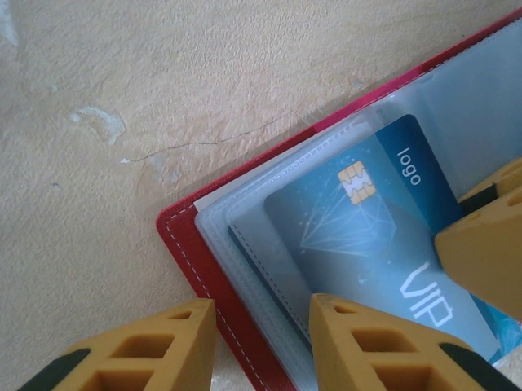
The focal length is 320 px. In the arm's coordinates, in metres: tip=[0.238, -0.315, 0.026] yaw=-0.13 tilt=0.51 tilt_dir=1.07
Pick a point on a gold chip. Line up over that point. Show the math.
Gold chip: at (357, 181)
Spot straight below the gripper: (260, 308)
Offset right in the picture ≈ 0.029 m
Offset up in the picture ≈ 0.038 m
Picture right, in the arm's axes = (cos(yaw), sin(yaw)) = (cos(-0.13), sin(-0.13)) = (0.992, -0.130)
Picture up, in the arm's axes = (-sin(yaw), cos(yaw)) = (0.130, 0.992)
Move = offset right × picture right + offset up × picture up = 0.029 × (0.992, -0.130) + 0.038 × (0.130, 0.992) = (0.034, 0.034) m
Target = tip + move = (0.238, -0.315) + (0.034, 0.034) = (0.272, -0.281) m
Distance to move = √(0.034² + 0.034²) = 0.048 m
Lined up before the move (within 0.02 m)? 0.048 ≥ 0.02, so no
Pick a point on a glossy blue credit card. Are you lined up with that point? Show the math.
Glossy blue credit card: at (351, 236)
Spot straight below the gripper: (260, 308)
Offset right in the picture ≈ 0.027 m
Offset up in the picture ≈ 0.022 m
Picture right, in the arm's axes = (cos(yaw), sin(yaw)) = (cos(-0.13), sin(-0.13)) = (0.992, -0.130)
Picture up, in the arm's axes = (-sin(yaw), cos(yaw)) = (0.130, 0.992)
Move = offset right × picture right + offset up × picture up = 0.027 × (0.992, -0.130) + 0.022 × (0.130, 0.992) = (0.030, 0.018) m
Target = tip + move = (0.238, -0.315) + (0.030, 0.018) = (0.268, -0.297) m
Distance to move = √(0.030² + 0.018²) = 0.035 m
Lined up (within 0.02 m)? 0.035 ≥ 0.02, so no
